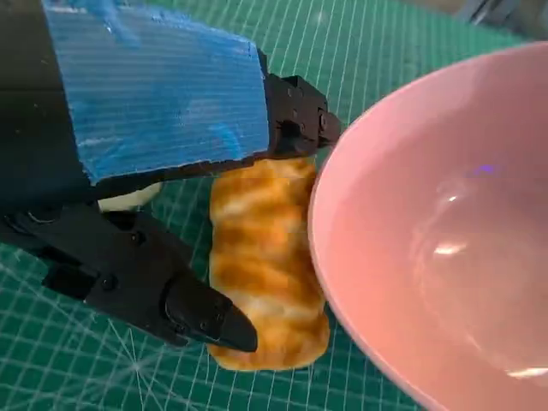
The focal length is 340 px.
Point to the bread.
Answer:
[265, 257]

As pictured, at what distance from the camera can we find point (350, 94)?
261 mm

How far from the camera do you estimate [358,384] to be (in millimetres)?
176

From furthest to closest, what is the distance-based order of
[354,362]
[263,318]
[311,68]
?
[311,68] > [354,362] > [263,318]

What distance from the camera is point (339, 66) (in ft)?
0.89

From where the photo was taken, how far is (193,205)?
0.665 feet

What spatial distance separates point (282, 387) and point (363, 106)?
0.20m

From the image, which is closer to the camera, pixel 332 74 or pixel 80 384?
pixel 80 384

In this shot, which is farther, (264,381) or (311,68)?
(311,68)

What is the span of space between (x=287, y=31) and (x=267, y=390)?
0.865 feet

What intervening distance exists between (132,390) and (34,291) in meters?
0.07

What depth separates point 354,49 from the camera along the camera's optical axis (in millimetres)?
283

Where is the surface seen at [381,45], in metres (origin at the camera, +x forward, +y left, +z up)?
(0.290, -0.094, 0.141)

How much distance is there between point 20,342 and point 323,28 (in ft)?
0.99

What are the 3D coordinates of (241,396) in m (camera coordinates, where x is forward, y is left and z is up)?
(0.166, 0.016, -0.094)

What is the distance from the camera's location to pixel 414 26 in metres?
0.31

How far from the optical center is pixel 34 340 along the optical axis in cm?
16.2

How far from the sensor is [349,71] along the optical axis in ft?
0.89
